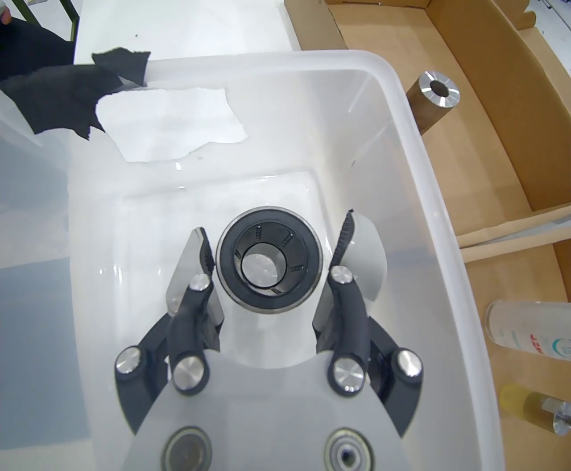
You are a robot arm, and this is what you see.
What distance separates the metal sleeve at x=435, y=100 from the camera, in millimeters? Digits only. 158
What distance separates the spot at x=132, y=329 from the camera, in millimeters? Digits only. 154
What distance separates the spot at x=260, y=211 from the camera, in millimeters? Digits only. 108
